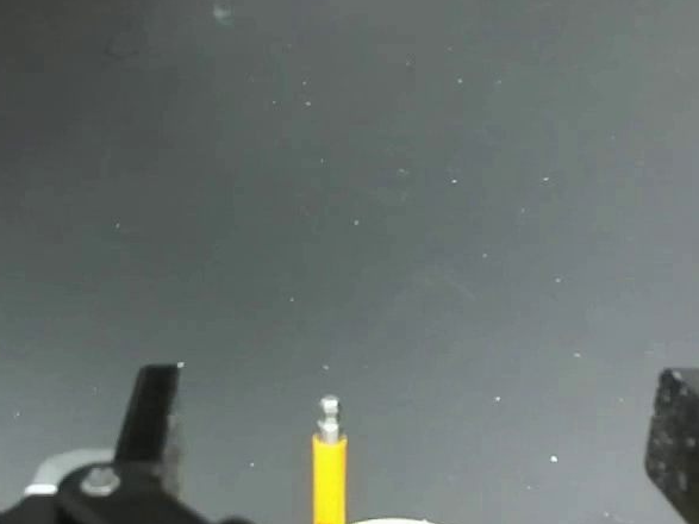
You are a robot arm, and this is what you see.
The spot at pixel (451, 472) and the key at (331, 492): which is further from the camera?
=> the spot at pixel (451, 472)
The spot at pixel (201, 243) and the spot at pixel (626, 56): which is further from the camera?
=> the spot at pixel (626, 56)
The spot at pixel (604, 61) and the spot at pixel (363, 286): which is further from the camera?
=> the spot at pixel (604, 61)
